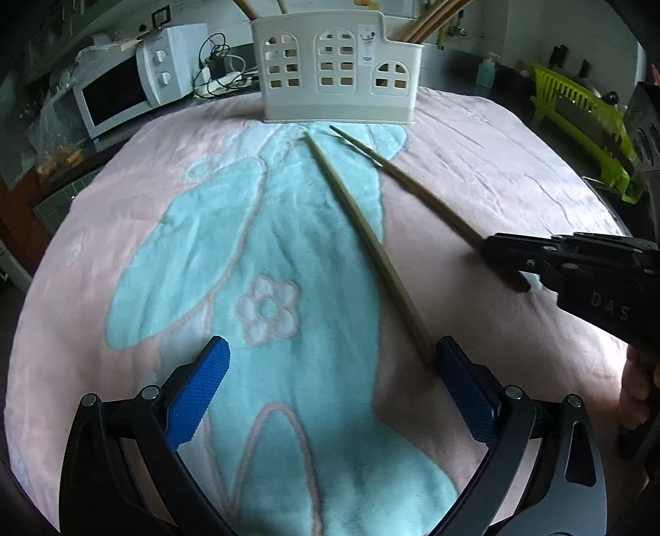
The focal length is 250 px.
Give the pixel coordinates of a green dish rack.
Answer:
(578, 107)

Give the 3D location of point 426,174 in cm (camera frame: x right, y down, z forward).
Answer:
(8.0, -7.8, 19.6)

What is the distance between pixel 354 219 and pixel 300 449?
5.34 inches

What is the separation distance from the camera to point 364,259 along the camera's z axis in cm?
14.5

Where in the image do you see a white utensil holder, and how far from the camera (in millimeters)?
[338, 83], 231 millimeters

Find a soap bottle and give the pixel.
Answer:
(487, 70)

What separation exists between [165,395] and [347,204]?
0.154 meters

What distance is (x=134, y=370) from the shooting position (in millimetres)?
102

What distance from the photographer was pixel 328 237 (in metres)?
0.155

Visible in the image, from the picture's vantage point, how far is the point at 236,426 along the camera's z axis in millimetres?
93

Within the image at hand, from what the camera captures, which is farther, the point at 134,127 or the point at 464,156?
the point at 134,127

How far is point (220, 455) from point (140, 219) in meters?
0.196

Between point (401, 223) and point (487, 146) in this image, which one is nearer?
point (401, 223)

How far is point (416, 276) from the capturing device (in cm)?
13.7

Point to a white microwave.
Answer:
(124, 95)

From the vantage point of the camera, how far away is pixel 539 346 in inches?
4.15

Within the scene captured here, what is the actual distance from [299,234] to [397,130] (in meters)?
0.192

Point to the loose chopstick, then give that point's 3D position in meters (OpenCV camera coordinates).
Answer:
(369, 239), at (0.022, -0.016, 0.153)

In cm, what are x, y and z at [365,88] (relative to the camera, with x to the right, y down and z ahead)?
(3.7, -20.1, 23.4)

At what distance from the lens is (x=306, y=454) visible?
8.6 centimetres

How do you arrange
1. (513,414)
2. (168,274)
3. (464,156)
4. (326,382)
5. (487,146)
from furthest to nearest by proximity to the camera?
(487,146) > (464,156) > (168,274) > (326,382) > (513,414)

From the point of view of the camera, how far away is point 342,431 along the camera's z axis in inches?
3.63
